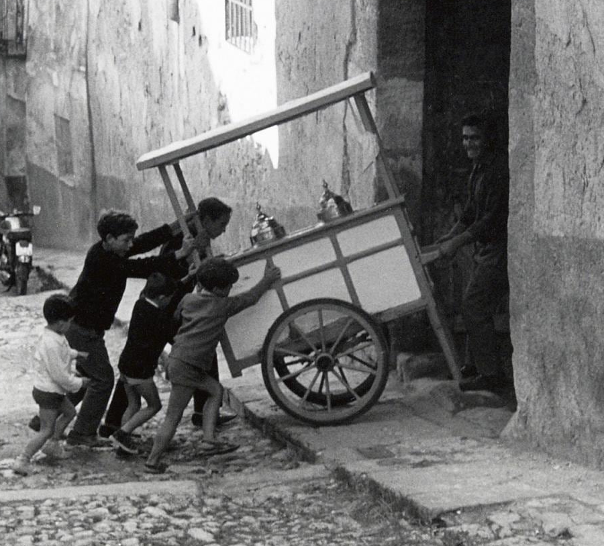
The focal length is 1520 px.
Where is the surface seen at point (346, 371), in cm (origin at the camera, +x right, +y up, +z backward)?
(25, -54, -845)

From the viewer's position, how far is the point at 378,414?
7633mm

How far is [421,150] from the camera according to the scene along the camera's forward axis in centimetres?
833

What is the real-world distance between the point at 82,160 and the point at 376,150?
9981mm

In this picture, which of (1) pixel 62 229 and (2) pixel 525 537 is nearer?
(2) pixel 525 537

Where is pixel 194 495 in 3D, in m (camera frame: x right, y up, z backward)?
(-0.47, -0.97, -6.63)

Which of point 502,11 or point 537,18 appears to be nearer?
point 537,18

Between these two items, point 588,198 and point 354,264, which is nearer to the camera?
point 588,198

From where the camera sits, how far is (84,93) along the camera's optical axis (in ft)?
57.8

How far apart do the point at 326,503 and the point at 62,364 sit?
1511 mm

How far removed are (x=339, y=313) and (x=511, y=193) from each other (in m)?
1.04

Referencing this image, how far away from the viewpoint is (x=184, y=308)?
714 centimetres

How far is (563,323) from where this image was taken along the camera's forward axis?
21.0 ft

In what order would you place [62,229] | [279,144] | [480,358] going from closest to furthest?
1. [480,358]
2. [279,144]
3. [62,229]

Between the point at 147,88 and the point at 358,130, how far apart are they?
264 inches

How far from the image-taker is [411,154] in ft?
27.3

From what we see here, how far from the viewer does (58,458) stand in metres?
7.39

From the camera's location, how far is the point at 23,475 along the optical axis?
23.4 ft

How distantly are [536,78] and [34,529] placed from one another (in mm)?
2823

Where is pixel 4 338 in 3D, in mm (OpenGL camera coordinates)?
(-2226, -488, -11296)

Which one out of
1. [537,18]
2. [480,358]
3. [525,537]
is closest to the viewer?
[525,537]

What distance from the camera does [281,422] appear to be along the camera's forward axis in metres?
7.57

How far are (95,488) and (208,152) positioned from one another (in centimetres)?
559
